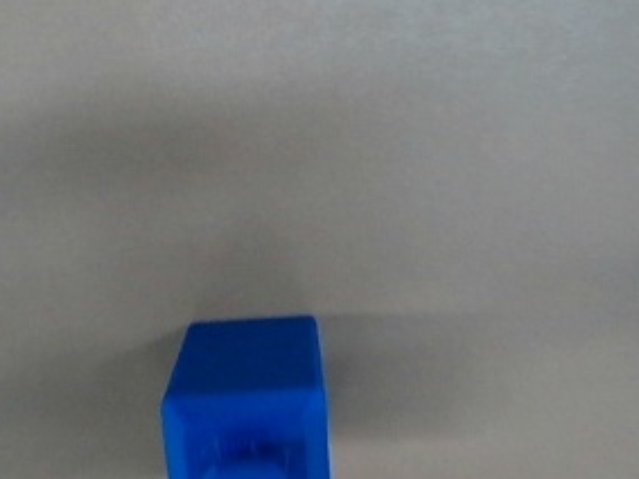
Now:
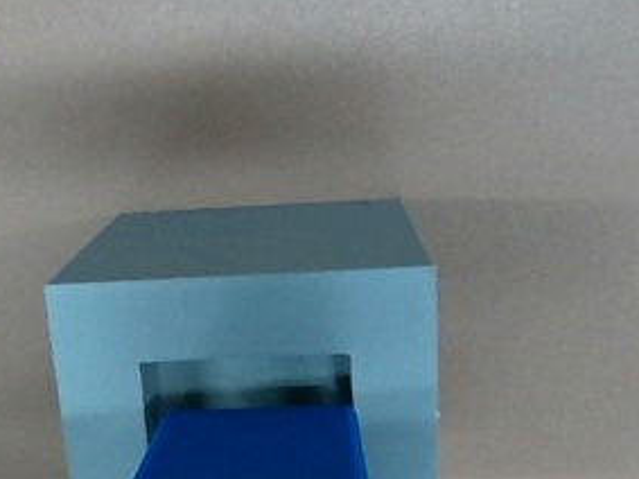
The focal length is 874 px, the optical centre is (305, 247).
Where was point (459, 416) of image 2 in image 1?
out of view
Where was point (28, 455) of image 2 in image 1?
out of view
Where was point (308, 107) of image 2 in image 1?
out of view
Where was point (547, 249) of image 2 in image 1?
out of view
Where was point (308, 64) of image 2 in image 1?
out of view
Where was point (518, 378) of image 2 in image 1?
out of view
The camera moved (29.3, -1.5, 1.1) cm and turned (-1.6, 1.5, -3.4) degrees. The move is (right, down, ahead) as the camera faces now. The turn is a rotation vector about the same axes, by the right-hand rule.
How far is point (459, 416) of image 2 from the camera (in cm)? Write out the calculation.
Same point in image 1: out of view, so can't triangulate
Estimated depth ≈ 29.6 cm
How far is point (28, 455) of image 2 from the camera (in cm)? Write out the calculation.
Same point in image 1: out of view, so can't triangulate
Estimated depth ≈ 29.9 cm
